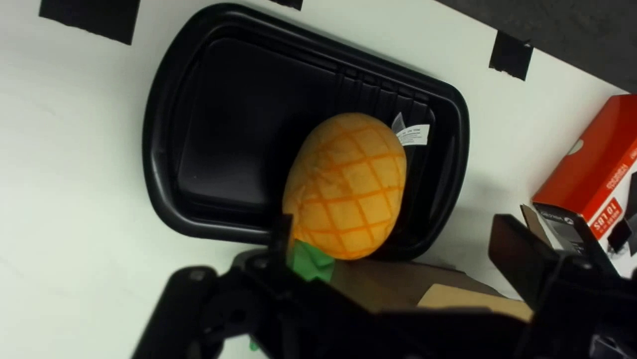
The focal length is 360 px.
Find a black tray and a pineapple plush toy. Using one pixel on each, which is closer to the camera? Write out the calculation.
Black tray: pixel (255, 79), depth: about 26.7 cm
Pineapple plush toy: pixel (346, 178), depth: about 22.1 cm
Compare the depths: 22.1 < 26.7
Answer: pineapple plush toy
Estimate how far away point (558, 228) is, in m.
0.388
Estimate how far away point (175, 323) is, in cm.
8.9
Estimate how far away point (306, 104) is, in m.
0.285
